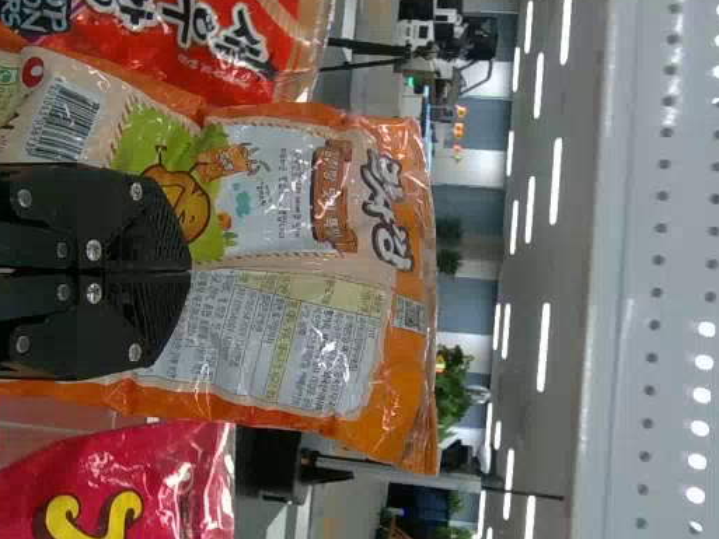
[request] Give the depth of point column 93, row 9 relative to the camera.
[reply] Approx. 27.2 cm.
[request] Taking point column 709, row 284 as the closer one, how much farther is point column 290, row 11?
[reply] Approx. 4.0 cm.
[request] distance from camera to point column 635, row 73?
[reply] Approx. 26.5 cm.
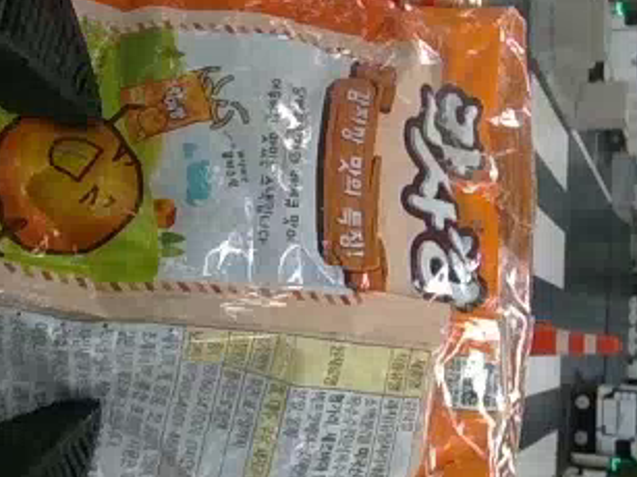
[request] Give the depth of point column 146, row 212 relative to the camera.
[reply] Approx. 17.1 cm.
[request] distance from camera to point column 465, row 106?
[reply] Approx. 19.9 cm.
